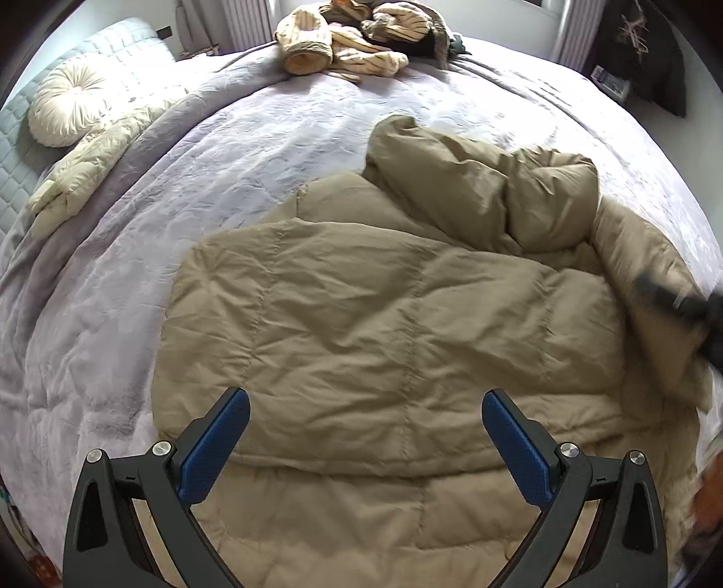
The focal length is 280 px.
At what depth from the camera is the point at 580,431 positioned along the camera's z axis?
13.9cm

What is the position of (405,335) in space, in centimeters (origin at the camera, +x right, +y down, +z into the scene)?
(2.6, 1.6, 16.7)

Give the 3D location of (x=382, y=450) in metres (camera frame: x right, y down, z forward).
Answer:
(0.012, 0.081, 0.146)

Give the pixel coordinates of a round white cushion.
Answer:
(68, 108)

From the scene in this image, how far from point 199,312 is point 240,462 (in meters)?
0.106

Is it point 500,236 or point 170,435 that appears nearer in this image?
point 170,435

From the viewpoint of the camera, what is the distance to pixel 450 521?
0.126m

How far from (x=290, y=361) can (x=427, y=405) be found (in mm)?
86

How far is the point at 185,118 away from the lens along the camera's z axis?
34.3 centimetres

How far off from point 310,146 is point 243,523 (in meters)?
0.386

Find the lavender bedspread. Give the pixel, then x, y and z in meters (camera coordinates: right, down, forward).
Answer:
[270,135], at (-0.136, -0.257, 0.342)

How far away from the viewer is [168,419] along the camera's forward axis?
15.0cm

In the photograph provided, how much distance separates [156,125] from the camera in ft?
1.026

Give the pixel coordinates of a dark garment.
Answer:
(641, 54)

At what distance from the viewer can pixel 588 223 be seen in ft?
0.632

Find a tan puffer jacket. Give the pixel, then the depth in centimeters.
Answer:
(384, 316), 17.2 centimeters

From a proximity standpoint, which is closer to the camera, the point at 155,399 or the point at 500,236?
the point at 155,399

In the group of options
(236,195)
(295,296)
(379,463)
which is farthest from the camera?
(236,195)

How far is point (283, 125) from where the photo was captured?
0.353m

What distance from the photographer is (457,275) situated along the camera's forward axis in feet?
0.604

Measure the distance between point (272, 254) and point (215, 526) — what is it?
197 mm

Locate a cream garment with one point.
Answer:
[91, 167]
